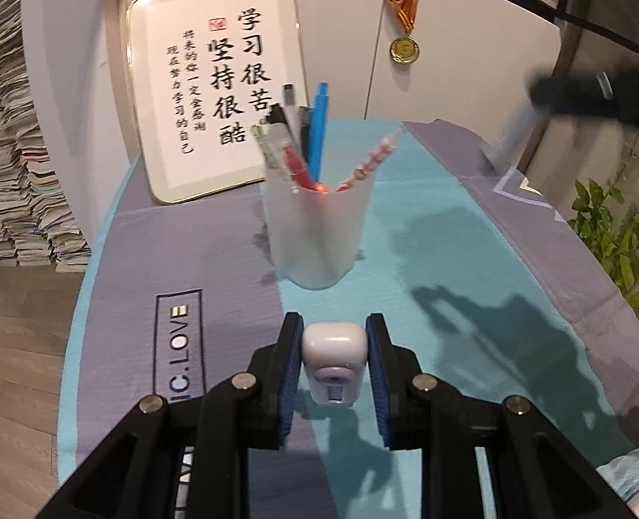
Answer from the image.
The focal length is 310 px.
[request] Estimate depth: the spot at (161,73). Measure in meters.
[reply] 0.240 m.
[request] From the camera's point of view, how much farther is the spot at (461,122) than the spot at (416,179), in meters?
[reply] 0.319 m.
[request] Kindly provide the distance between the spot at (555,410) and the spot at (461,122). Measure in meters.
[reply] 0.720 m.
[request] Guess how far the spot at (555,410) is from the lens. Measure in meters.
[reply] 0.168 m.
[request] By what amount is the spot at (328,154) deeper than the spot at (511,285), in meters?
[reply] 0.128 m.
